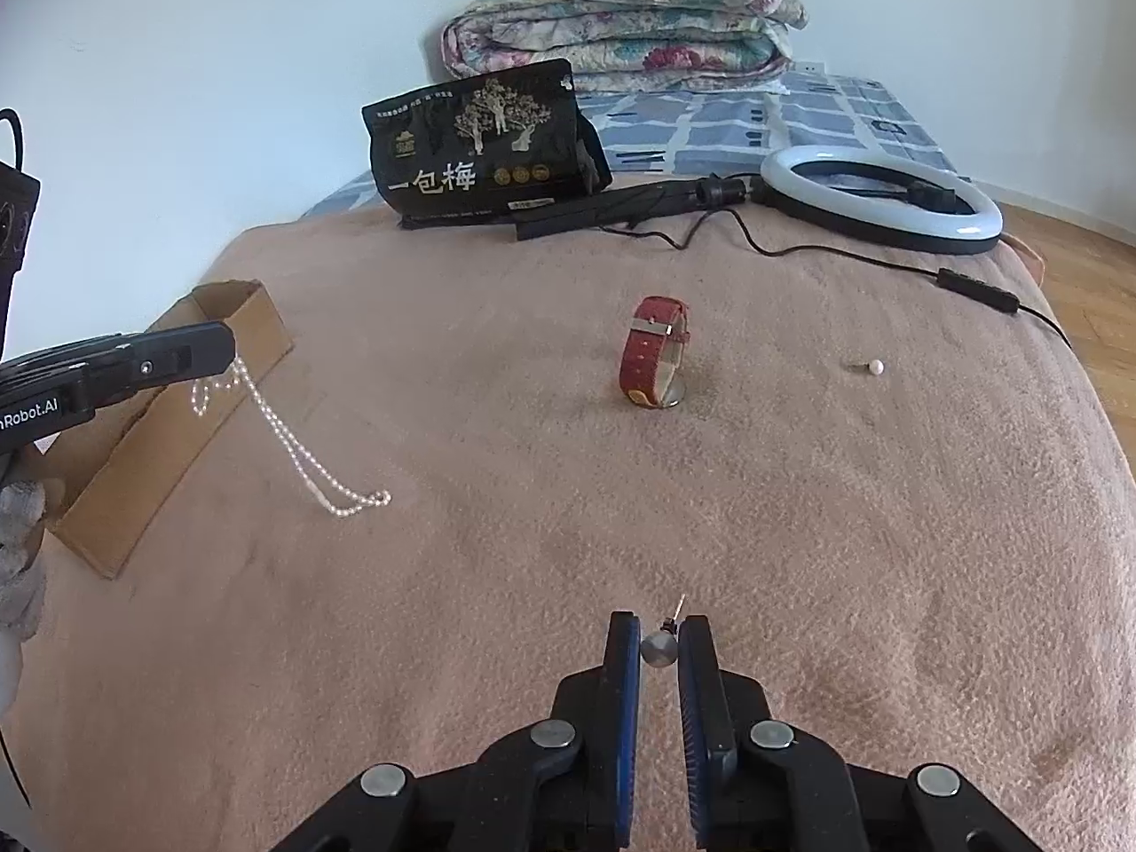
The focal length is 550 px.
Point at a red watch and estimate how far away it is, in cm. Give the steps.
Pixel: (651, 382)
Endpoints: (649, 406), (659, 297)
Apparent size = sqrt((659 - 649)^2 + (406 - 297)^2) = 109 px
Actual size: about 5.5 cm
Depth = focal length * actual size / apparent size = 550 * 5.5 / 109 = 27.8 cm
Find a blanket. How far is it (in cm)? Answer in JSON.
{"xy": [700, 21], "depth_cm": 76.5}
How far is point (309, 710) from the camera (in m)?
0.19
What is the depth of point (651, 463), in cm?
26.3
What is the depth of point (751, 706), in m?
0.09
